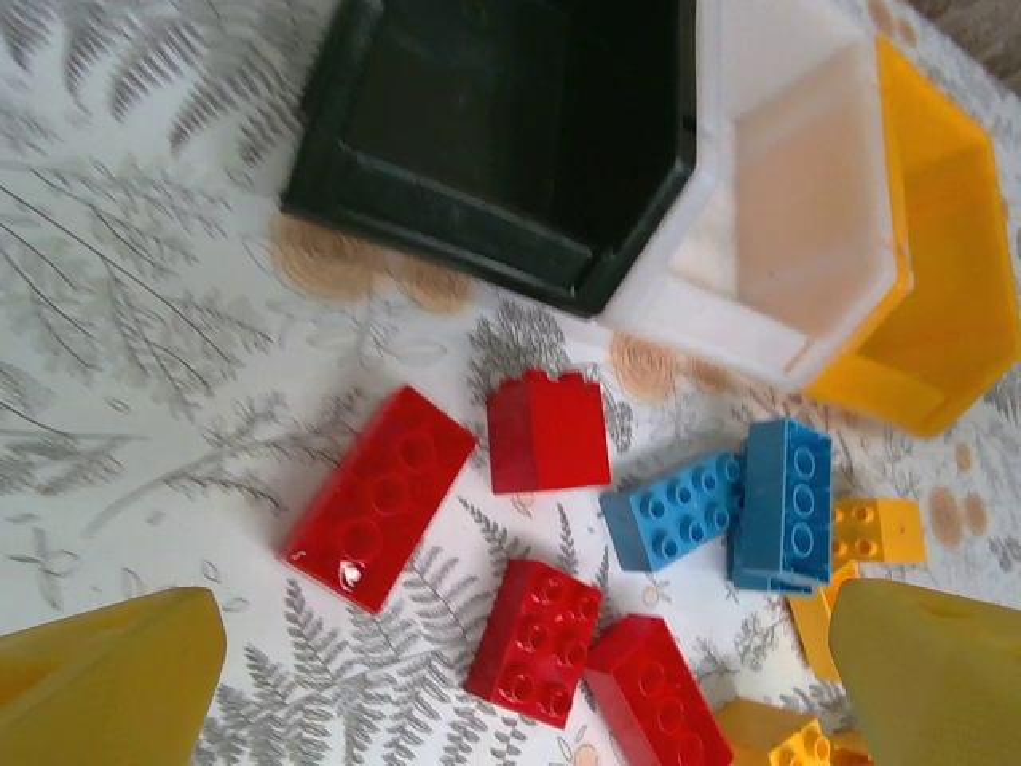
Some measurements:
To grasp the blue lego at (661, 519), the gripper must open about 1.2 in.
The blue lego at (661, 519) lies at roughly 9.5 in from the camera.
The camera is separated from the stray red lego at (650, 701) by 8.8 in.
